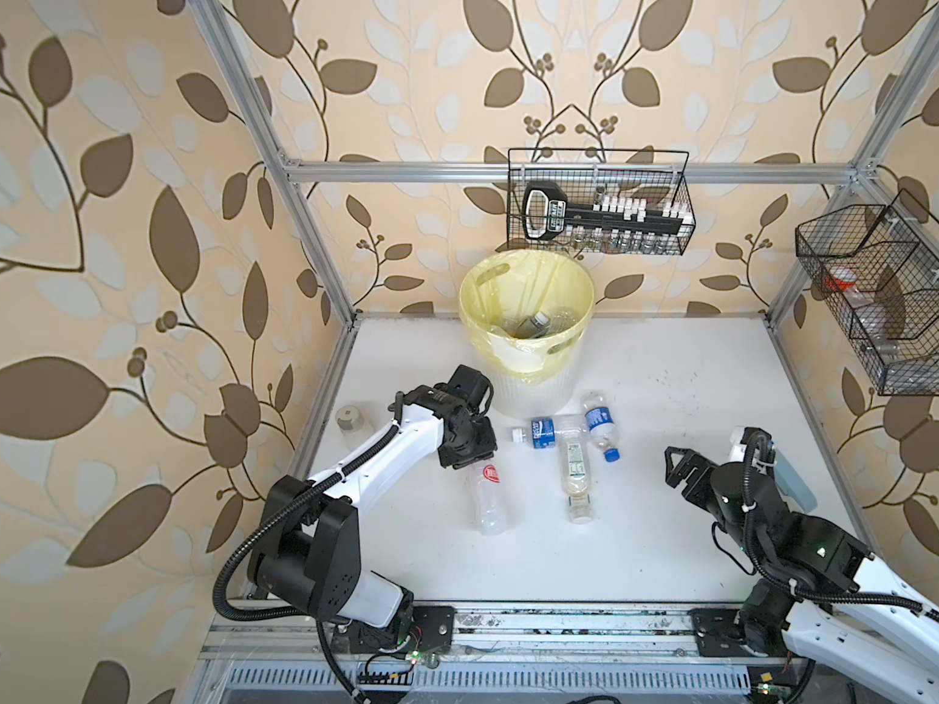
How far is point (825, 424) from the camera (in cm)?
105.9
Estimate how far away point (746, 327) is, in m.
1.212
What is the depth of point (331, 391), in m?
1.099
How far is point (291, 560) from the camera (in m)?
0.453
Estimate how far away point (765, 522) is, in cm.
53.0
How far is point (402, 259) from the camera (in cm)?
112.6
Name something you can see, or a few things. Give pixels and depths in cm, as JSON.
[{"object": "small bottle blue cap", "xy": [600, 422], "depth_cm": 95.5}]
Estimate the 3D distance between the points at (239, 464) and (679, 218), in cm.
94.0
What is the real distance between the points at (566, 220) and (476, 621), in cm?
73.8
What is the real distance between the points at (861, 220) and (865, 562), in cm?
75.1
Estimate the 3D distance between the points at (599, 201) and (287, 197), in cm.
66.8
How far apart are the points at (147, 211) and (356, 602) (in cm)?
61.7
